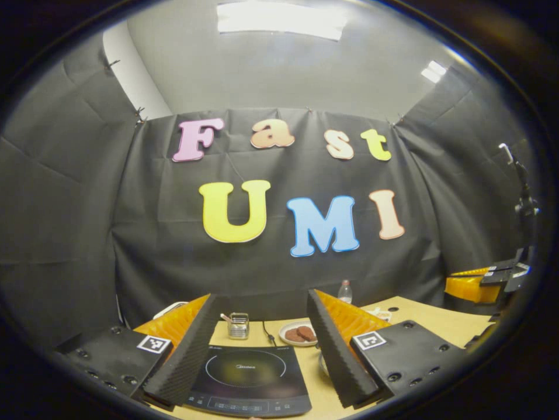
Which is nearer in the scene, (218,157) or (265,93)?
(218,157)

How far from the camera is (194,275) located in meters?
0.80

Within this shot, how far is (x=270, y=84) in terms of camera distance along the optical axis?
1.98m

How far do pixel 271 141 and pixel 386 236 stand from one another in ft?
3.13

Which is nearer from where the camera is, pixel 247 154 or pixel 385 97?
pixel 247 154

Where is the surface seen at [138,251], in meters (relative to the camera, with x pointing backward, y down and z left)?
(-0.756, 0.248, 0.735)

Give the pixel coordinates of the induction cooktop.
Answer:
[249,374]

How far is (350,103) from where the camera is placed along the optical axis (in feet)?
7.33

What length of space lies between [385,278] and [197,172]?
1.28 metres

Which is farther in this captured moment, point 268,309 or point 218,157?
point 218,157

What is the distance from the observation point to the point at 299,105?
235.9 centimetres

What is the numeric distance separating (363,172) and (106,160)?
1.59 m

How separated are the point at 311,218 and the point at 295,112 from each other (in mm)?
903

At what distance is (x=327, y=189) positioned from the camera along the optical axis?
1036 mm

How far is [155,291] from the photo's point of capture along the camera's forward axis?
73.5cm

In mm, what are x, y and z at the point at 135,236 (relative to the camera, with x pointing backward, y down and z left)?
(-773, 157, 763)

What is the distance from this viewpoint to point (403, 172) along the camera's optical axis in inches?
45.94

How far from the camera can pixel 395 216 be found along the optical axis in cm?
102.9
